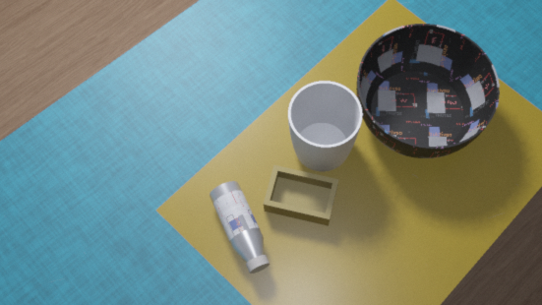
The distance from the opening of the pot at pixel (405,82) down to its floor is 85 mm.
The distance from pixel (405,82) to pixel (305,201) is 257 mm.
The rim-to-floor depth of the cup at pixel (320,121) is 105 mm.
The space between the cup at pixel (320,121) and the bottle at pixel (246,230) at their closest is 94 mm.
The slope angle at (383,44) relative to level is 84 degrees.
